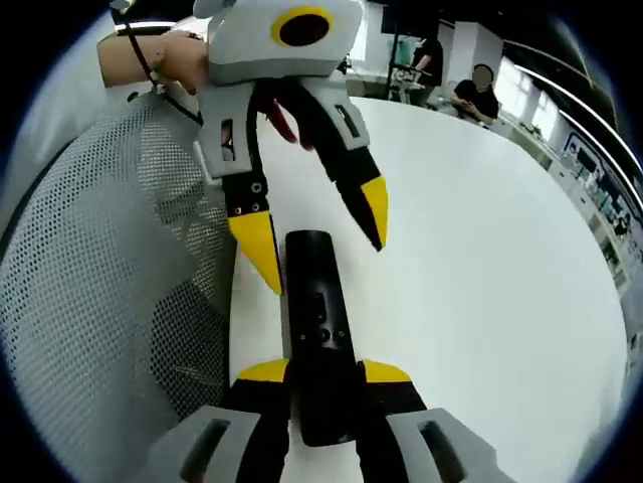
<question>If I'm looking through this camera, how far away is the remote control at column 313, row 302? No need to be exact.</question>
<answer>132 mm</answer>
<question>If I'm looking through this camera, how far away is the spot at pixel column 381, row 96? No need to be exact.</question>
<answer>1607 mm</answer>
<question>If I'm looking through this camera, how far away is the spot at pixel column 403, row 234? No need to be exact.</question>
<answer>194 mm</answer>
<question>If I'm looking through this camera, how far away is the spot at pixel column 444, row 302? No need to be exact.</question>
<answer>154 mm</answer>
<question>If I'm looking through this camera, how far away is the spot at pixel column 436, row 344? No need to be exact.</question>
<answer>134 mm</answer>
